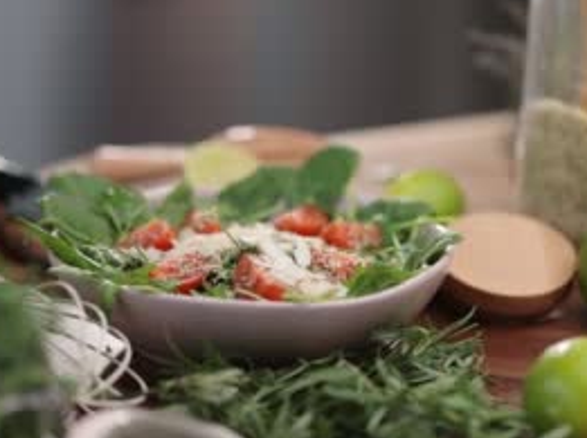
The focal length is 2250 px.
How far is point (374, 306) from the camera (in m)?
1.155
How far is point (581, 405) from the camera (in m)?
1.092
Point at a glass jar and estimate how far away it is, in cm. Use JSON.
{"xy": [561, 68], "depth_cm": 137.4}
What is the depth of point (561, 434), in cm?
108.9
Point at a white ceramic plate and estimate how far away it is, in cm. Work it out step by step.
Position in the image: (262, 317)
Opposite edges: (59, 277), (437, 290)
Size in the image = sqrt((437 - 59)^2 + (290 - 277)^2) = 378 px
True size ≈ 19.4 cm
Distance from the camera = focal length * true size / size in the image = 2250 * 19.4 / 378 = 115.5 cm
